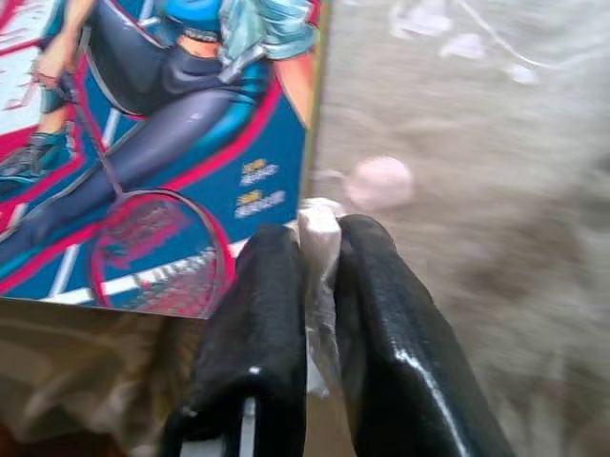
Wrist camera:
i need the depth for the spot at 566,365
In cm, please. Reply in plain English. About 10.7 cm.
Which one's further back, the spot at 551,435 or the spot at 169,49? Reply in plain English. It's the spot at 169,49.
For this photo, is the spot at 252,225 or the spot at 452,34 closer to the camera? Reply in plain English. That's the spot at 252,225.
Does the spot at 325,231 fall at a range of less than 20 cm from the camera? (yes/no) yes
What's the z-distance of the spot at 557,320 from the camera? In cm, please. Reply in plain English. Estimated at 11.0 cm.
